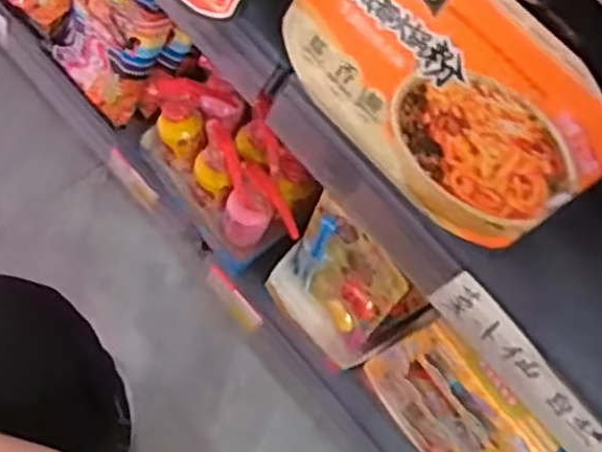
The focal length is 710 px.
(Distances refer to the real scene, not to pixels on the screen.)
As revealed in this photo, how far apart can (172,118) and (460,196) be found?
0.30 meters

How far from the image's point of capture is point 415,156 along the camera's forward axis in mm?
447

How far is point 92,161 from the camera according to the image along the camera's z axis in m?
0.83

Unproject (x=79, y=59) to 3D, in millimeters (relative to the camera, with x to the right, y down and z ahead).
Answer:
(-225, -170, 708)

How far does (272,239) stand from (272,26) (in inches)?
9.41

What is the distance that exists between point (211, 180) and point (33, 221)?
28.3 centimetres

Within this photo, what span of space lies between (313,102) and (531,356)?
20.7 centimetres

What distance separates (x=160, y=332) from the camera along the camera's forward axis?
30.62 inches

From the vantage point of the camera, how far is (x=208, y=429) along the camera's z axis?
0.76 metres

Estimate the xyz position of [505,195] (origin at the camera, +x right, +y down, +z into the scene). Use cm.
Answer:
(11.0, -1.6, 41.9)

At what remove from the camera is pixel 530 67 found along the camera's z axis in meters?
0.38

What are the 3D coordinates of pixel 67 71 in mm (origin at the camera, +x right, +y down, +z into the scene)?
(-240, -159, 713)

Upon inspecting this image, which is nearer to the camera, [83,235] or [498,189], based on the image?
[498,189]

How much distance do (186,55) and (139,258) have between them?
0.24 meters

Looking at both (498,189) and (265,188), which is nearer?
(498,189)

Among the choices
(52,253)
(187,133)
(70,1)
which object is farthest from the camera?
(52,253)

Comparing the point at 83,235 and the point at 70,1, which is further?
the point at 83,235

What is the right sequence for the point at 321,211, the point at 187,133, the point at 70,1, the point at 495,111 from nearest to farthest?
the point at 495,111, the point at 321,211, the point at 187,133, the point at 70,1

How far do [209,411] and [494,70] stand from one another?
50.5 cm

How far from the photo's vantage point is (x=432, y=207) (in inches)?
17.92

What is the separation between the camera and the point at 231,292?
2.259ft

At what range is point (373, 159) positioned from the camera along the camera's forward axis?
0.47 m

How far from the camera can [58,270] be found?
0.79m
